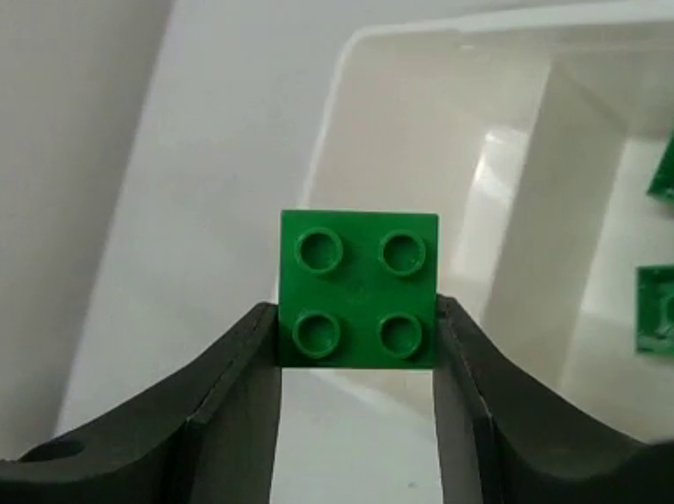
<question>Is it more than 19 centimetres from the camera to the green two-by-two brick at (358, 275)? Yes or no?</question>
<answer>No.</answer>
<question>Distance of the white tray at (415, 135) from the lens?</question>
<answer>31.9 centimetres.</answer>
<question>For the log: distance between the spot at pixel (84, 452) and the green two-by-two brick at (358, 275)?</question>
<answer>7.1 centimetres.</answer>
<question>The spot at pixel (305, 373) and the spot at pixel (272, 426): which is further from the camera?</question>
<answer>The spot at pixel (305, 373).</answer>
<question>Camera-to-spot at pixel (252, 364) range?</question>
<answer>11.2 centimetres.</answer>
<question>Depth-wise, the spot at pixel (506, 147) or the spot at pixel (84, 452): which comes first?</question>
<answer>The spot at pixel (84, 452).</answer>
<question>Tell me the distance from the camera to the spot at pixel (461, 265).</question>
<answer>34.1 centimetres.</answer>
